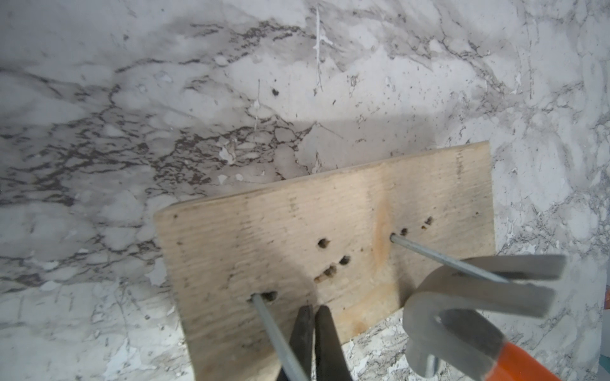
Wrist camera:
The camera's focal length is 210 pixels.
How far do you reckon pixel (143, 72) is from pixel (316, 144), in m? 0.091 metres.
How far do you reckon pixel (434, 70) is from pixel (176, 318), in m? 0.235 metres.
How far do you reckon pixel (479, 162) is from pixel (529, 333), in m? 0.295 metres.
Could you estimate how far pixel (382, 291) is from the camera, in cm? 10.3 centimetres.
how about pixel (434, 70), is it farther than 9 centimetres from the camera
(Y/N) Y.
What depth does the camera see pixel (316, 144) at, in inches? 5.3 inches.
